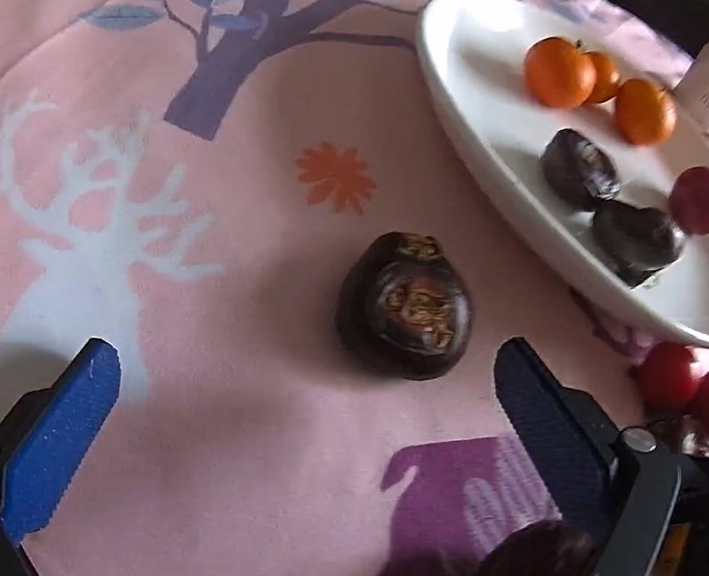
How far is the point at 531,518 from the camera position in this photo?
0.133 metres

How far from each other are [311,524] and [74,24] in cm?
23.6

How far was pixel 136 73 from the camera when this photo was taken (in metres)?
0.168

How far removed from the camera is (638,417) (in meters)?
0.164

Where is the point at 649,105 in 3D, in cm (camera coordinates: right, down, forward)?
(19.3, -10.5, 23.2)

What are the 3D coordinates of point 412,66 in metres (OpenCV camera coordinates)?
(0.034, -0.117, 0.225)

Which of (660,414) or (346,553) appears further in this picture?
(660,414)

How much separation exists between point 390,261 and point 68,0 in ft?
0.714

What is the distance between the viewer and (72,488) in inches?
3.84

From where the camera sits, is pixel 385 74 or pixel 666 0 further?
pixel 666 0

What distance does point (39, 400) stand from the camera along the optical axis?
7.6 cm

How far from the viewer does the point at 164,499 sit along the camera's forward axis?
106mm

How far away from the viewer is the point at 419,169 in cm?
18.9

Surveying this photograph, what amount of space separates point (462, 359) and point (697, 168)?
0.660 ft

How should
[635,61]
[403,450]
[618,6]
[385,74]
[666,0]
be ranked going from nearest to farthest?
[403,450] < [385,74] < [635,61] < [618,6] < [666,0]

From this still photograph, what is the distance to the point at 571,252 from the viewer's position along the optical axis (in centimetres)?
14.0

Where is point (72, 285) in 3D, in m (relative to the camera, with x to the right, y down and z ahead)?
(-0.085, 0.002, 0.121)

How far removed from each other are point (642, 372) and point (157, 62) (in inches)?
9.98

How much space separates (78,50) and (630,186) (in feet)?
0.998

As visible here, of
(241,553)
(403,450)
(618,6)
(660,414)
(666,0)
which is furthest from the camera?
(666,0)

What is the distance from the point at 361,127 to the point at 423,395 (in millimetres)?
115

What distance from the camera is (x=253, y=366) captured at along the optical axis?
0.431ft

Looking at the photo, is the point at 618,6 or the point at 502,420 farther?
the point at 618,6
